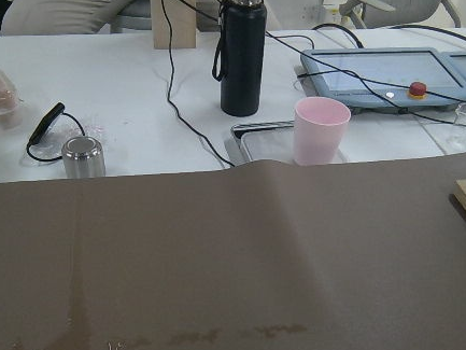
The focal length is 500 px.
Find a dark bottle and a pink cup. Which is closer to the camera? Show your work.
Dark bottle: pixel (242, 12), depth ≈ 78.3 cm
Pink cup: pixel (321, 117), depth ≈ 68.8 cm
Comparison: 68.8 < 78.3
Answer: pink cup
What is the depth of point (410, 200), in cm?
57.3
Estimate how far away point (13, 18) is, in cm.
115.4
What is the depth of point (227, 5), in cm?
79.2
